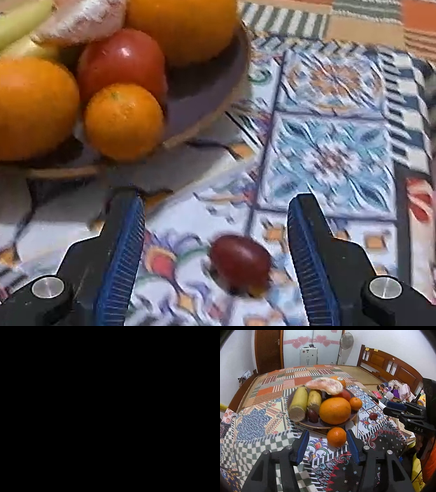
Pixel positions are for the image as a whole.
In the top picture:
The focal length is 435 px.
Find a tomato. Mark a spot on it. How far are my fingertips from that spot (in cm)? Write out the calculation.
Where the fingertips would meet: pixel (215, 221), depth ≈ 12.9 cm
Tomato: pixel (124, 62), depth ≈ 20.3 cm
Forward = object depth − fingertip depth = 20.3 − 12.9 = 7.4 cm
Right of the fingertips ≈ -4.3 cm
Down from the fingertips ≈ -5.6 cm
Total distance = √(forward² + right² + down²) = √(7.4² + (-4.3)² + (-5.6)²) = 10.2 cm
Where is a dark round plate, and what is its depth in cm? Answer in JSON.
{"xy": [218, 87], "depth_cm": 23.6}
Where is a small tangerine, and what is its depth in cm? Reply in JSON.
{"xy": [124, 121], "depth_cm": 17.6}
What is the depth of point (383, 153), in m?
0.214
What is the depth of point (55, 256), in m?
0.178
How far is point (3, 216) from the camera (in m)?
0.196
